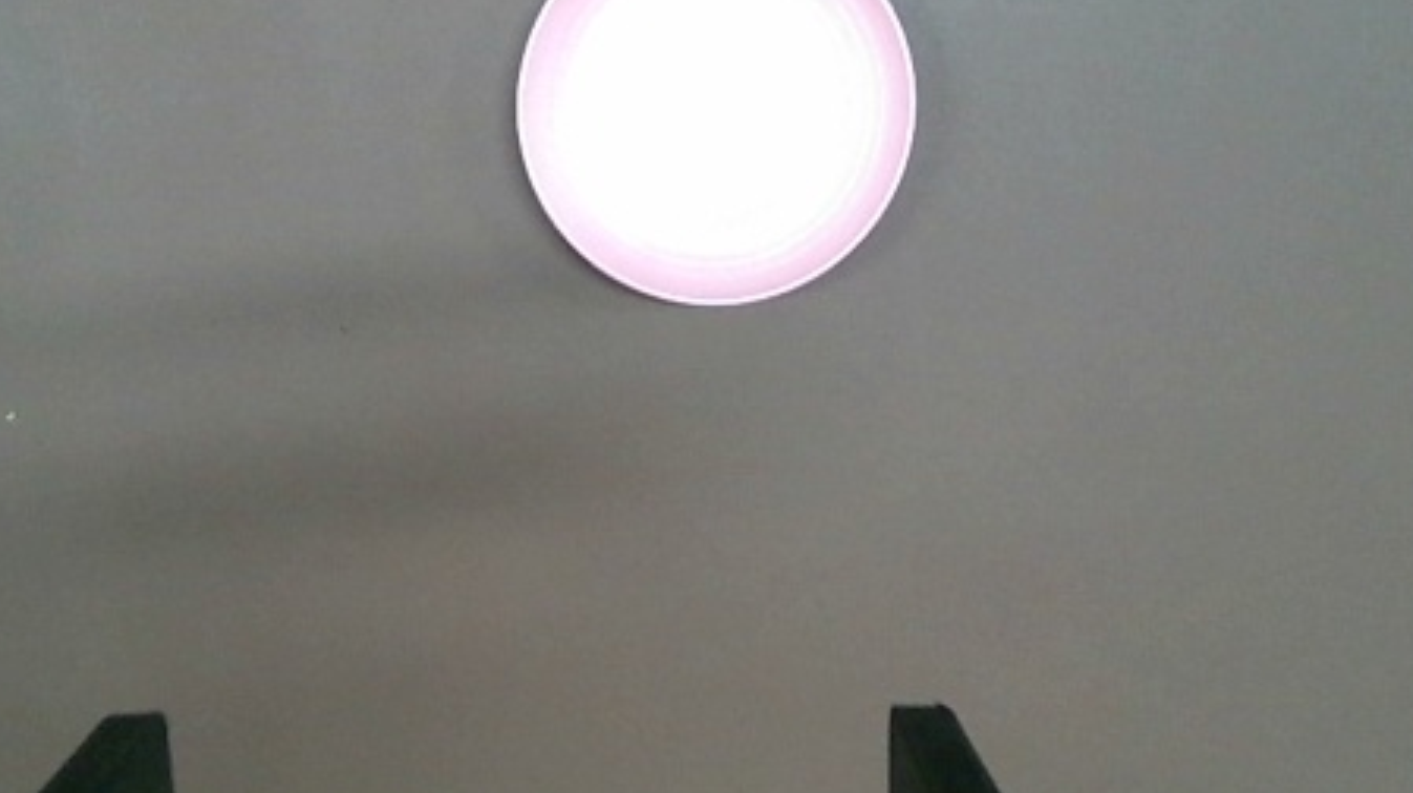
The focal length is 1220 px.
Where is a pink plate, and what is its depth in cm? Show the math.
Pixel: (715, 105)
Opposite edges: (517, 106), (914, 106)
Span in the image = 914 - 517 = 397 px
Actual span ~ 19.8 cm
Depth = focal length * actual span / span in the image = 1220 * 19.8 / 397 = 60.8 cm
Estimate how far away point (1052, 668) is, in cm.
67.3
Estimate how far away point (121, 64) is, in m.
0.627
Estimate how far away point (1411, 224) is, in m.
0.628
